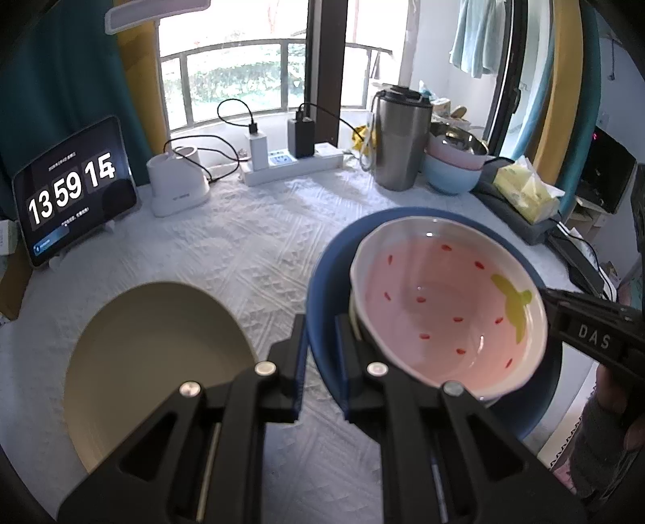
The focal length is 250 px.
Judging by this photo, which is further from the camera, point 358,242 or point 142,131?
point 142,131

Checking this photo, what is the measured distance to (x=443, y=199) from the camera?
0.381 m

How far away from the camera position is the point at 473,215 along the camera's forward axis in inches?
13.84

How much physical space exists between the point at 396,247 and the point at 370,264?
29 mm

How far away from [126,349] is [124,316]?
0.100 ft

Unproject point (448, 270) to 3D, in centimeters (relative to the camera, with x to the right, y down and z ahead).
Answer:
(9.2, 0.8, 16.1)

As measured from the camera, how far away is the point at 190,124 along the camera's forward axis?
4.830ft

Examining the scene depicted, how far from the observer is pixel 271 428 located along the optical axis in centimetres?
15.0

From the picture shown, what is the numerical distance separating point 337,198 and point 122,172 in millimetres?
359

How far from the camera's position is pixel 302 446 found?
5.59 inches

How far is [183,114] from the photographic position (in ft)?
4.581

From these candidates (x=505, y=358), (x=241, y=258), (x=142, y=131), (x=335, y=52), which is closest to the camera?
(x=505, y=358)

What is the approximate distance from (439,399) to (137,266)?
32.6 centimetres

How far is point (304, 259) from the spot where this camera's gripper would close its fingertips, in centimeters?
14.8

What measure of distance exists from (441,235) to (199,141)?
186.9 centimetres

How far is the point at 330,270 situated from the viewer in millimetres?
137

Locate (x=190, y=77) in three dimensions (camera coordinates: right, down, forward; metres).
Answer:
(-0.942, -1.317, 1.230)

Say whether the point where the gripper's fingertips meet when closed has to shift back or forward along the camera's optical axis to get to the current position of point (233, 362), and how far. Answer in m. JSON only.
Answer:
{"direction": "forward", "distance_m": 0.028}

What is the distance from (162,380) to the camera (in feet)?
0.518

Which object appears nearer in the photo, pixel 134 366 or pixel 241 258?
pixel 134 366

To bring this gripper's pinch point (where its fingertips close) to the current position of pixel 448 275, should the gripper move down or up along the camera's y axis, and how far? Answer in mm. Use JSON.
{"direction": "up", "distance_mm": 24}

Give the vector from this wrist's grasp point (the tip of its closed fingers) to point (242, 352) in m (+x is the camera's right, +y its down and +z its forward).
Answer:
(-0.052, 0.028, 0.023)

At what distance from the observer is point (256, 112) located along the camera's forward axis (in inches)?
65.77

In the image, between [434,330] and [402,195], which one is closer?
[434,330]

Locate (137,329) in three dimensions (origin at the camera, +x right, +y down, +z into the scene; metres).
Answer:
(-0.166, 0.063, 0.172)

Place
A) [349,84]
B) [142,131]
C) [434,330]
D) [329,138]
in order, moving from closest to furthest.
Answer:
[434,330], [142,131], [329,138], [349,84]

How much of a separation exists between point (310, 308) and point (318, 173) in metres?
0.350
